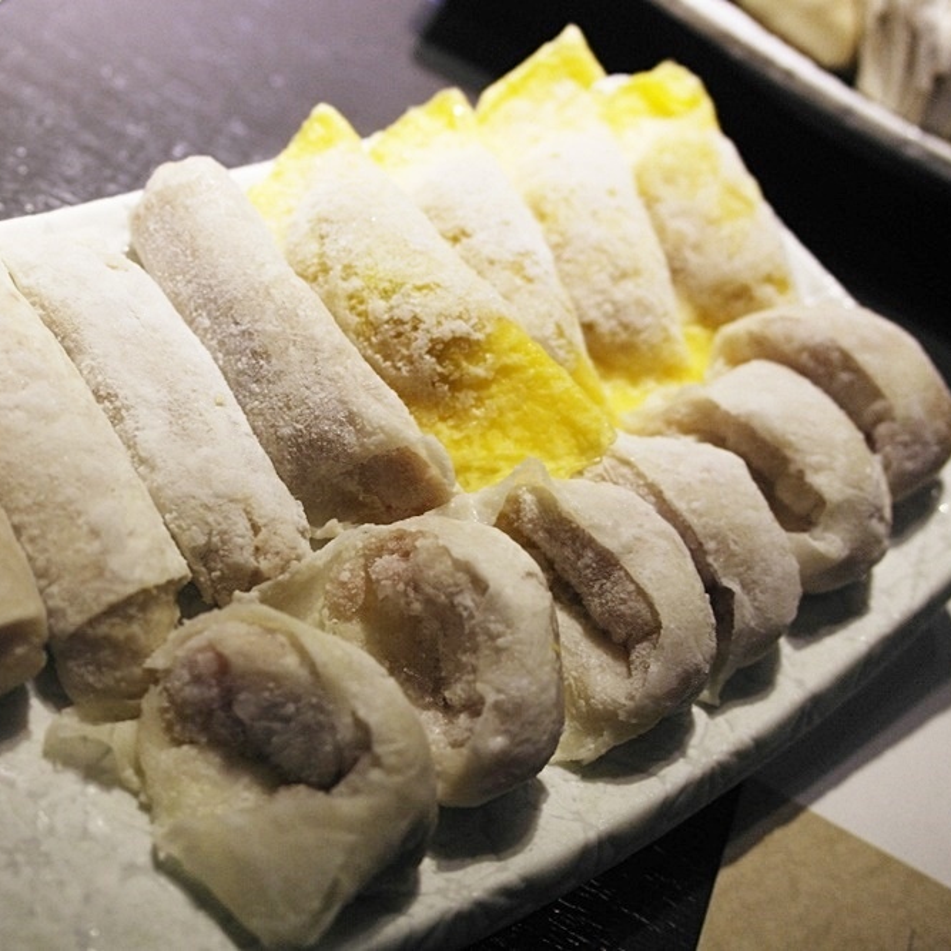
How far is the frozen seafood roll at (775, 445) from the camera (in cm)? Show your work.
Opposite edges: (657, 392), (863, 579)
Physical size ≈ 5.5 cm
Apparent size = sqrt((863 - 657)^2 + (579 - 392)^2) = 278 px
Focal length ≈ 1430 px
Depth = focal length * physical size / apparent size = 1430 * 5.5 / 278 = 28.3 cm
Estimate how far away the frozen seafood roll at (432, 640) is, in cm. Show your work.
Opposite edges: (345, 531), (549, 761)
Physical size ≈ 5.0 cm
Apparent size = sqrt((549 - 345)^2 + (761 - 531)^2) = 307 px
Depth = focal length * physical size / apparent size = 1430 * 5.0 / 307 = 23.3 cm
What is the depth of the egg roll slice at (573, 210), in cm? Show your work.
Opposite edges: (526, 58), (683, 378)
Physical size ≈ 7.8 cm
Apparent size = sqrt((683 - 526)^2 + (378 - 58)^2) = 356 px
Depth = focal length * physical size / apparent size = 1430 * 7.8 / 356 = 31.3 cm
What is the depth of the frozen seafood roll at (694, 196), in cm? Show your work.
Opposite edges: (649, 71), (752, 313)
Physical size ≈ 6.1 cm
Apparent size = sqrt((752 - 649)^2 + (313 - 71)^2) = 263 px
Depth = focal length * physical size / apparent size = 1430 * 6.1 / 263 = 33.2 cm
